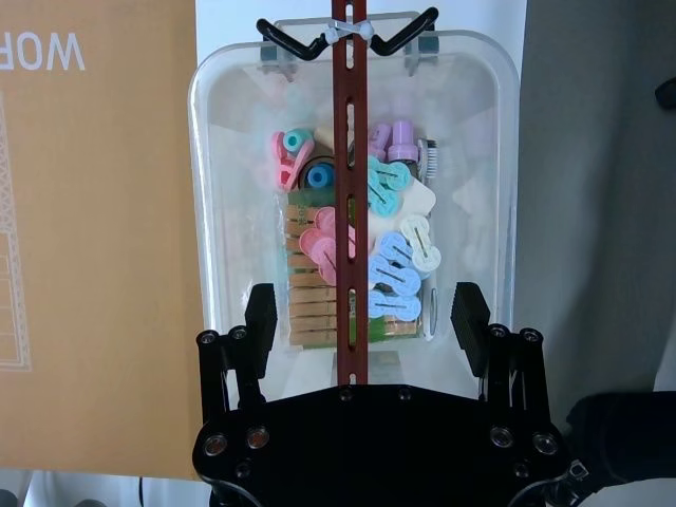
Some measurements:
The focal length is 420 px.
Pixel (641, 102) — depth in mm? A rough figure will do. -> 872
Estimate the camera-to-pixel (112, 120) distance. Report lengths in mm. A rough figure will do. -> 443
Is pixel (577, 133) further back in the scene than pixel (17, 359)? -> yes
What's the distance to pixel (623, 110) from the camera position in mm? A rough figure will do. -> 881
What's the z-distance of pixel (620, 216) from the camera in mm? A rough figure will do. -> 933
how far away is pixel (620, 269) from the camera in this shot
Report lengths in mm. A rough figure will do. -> 965
